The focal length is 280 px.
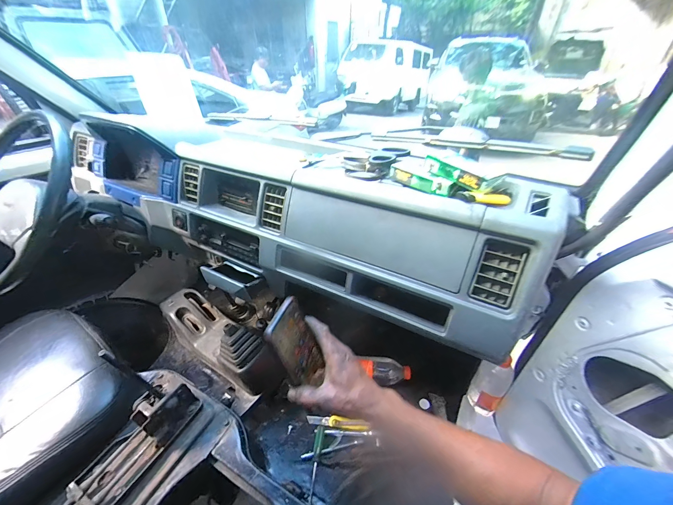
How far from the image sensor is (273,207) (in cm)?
52.1

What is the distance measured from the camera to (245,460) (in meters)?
0.565

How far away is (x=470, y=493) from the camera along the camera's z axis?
1.109ft

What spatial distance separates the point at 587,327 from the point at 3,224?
105.9 cm

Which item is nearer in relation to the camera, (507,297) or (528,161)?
(507,297)

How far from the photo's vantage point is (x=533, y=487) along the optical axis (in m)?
0.317

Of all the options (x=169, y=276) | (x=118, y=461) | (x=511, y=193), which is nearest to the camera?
(x=511, y=193)

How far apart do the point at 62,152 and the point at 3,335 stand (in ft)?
1.821

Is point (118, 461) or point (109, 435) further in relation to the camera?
point (109, 435)

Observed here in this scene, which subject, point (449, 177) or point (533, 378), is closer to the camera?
point (449, 177)

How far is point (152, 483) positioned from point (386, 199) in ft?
2.252

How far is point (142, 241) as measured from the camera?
2.174 feet

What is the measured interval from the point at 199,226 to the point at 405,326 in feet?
1.560

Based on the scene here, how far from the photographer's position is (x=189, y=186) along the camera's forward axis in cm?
60.9

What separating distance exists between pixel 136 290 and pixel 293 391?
3.172 ft

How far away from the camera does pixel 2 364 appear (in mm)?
629

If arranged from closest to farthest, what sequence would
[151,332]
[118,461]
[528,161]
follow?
[528,161]
[118,461]
[151,332]

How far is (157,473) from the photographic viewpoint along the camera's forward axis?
55.2 cm

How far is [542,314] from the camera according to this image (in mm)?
600

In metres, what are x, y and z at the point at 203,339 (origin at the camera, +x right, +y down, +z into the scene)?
(-0.442, 0.290, 0.942)

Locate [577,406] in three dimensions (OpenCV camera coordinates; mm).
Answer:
(464, 297, 546)

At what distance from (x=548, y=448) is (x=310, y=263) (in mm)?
681

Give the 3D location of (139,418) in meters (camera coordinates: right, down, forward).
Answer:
(-0.382, 0.322, 0.550)
